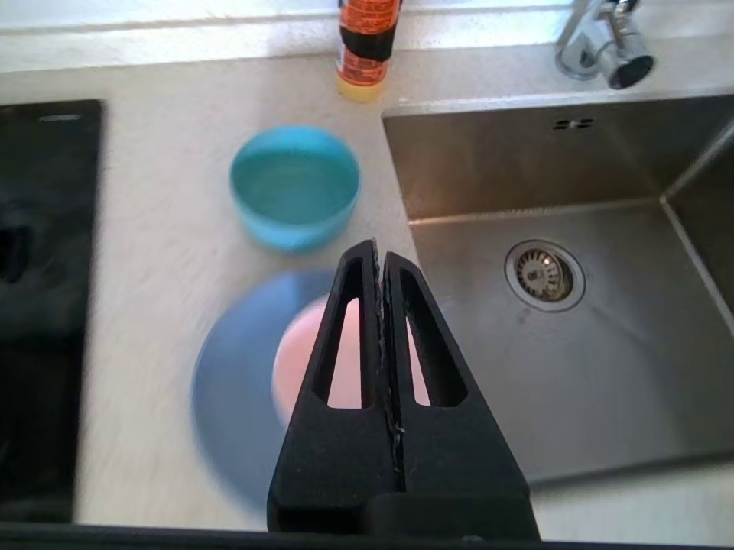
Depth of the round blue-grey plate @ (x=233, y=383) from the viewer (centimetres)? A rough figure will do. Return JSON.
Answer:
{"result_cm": 37}
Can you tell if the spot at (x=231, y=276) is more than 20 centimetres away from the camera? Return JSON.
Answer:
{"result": true}
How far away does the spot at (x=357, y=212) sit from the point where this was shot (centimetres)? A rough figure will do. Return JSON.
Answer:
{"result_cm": 48}
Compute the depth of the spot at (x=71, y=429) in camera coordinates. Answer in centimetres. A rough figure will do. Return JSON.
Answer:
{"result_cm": 35}
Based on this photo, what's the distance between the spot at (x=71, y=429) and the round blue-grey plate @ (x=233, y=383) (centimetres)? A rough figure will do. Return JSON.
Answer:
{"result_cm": 12}
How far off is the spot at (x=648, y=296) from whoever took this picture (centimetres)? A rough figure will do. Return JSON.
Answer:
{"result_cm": 75}
